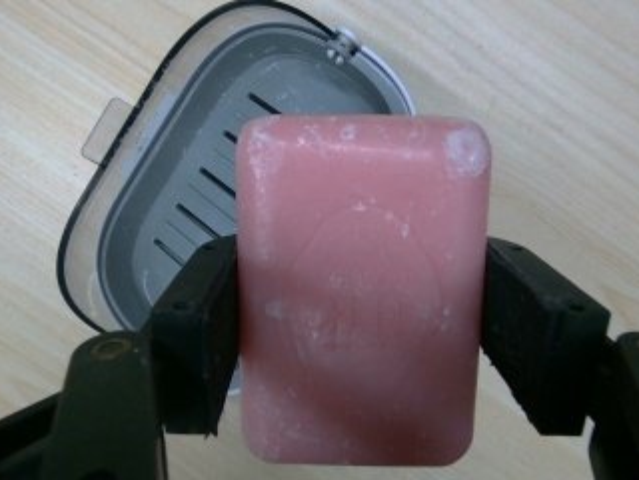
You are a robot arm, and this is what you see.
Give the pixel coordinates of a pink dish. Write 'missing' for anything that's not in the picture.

missing

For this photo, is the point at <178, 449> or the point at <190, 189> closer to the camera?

the point at <190, 189>

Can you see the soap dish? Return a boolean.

true

